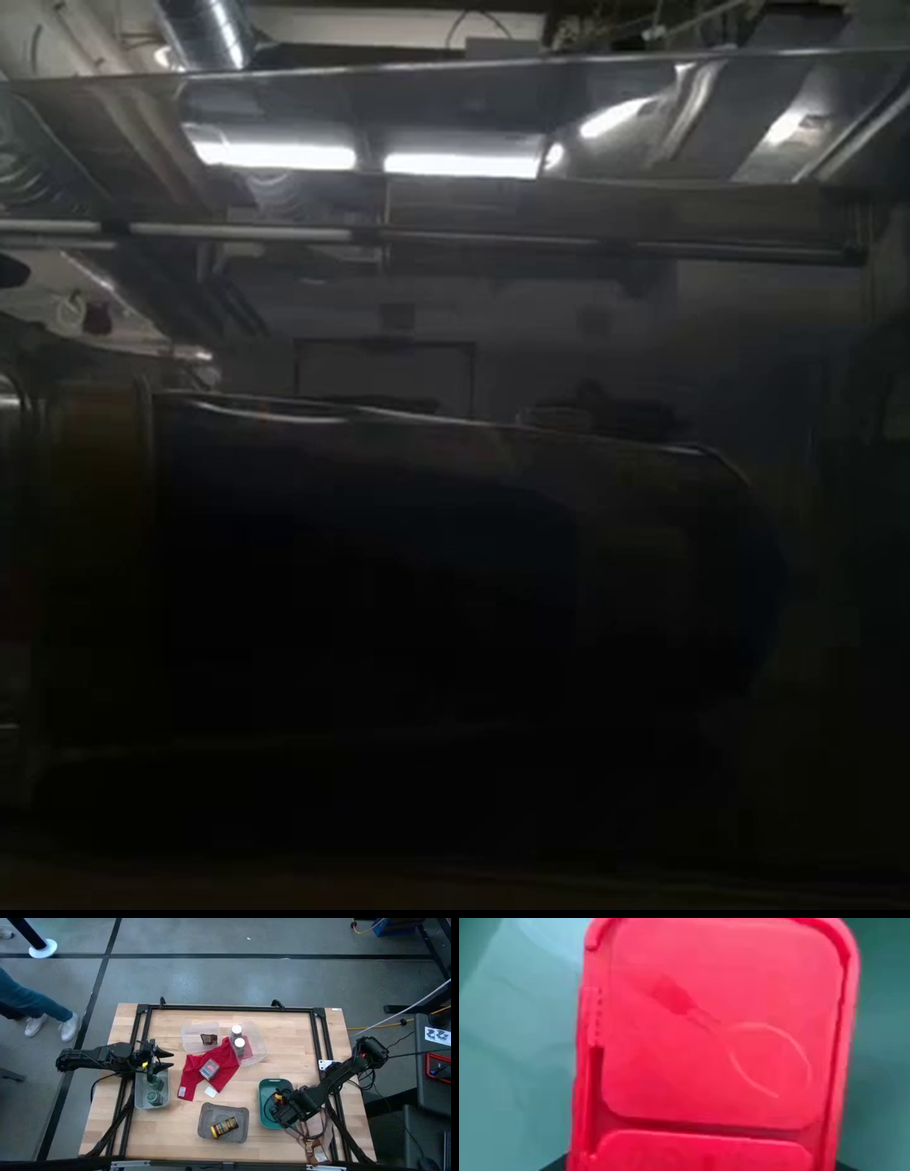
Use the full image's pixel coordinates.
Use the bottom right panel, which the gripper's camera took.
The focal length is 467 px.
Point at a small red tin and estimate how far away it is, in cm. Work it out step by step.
Position in the image: (711, 1081)
Opposite edges: (575, 1070), (843, 1092)
Apparent span = √((843 - 575)² + (1092 - 1070)²) = 269 px
Actual span ≈ 4.6 cm
Depth = focal length · actual span / apparent span = 467 · 4.6 / 269 = 8.0 cm
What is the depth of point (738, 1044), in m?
0.078
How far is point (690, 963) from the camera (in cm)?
7.7
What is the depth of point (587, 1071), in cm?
7.9
